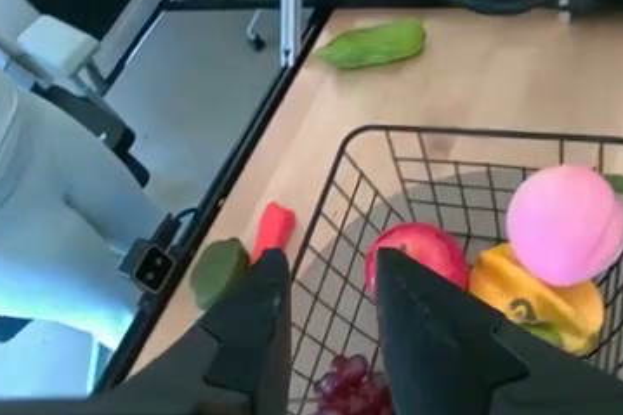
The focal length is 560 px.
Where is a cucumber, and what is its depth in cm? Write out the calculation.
Location: (387, 42)
Endpoints: (316, 56), (424, 35)
Size in pixels = √((424 − 316)² + (56 − 35)²) = 110 px
Actual size ≈ 13.4 cm
Depth = focal length × actual size ÷ size in pixels = 560 × 13.4 ÷ 110 = 68.2 cm
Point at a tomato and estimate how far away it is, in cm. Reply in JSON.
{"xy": [422, 240], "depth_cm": 43.9}
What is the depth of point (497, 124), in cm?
56.3
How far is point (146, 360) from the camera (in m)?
0.59
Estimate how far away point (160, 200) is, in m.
2.04
